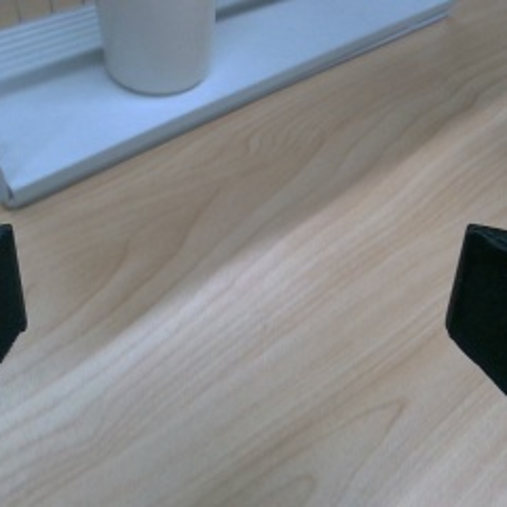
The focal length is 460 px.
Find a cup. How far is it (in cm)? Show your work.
Pixel: (155, 30)
Edge pixels: (104, 47), (210, 47)
Apparent span = 210 − 104 = 106 px
True span ≈ 6.0 cm
Distance = focal length × true span ÷ apparent span = 460 × 6.0 ÷ 106 = 26.0 cm
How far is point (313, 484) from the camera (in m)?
0.165
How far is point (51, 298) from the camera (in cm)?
20.4
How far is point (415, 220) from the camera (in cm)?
24.4
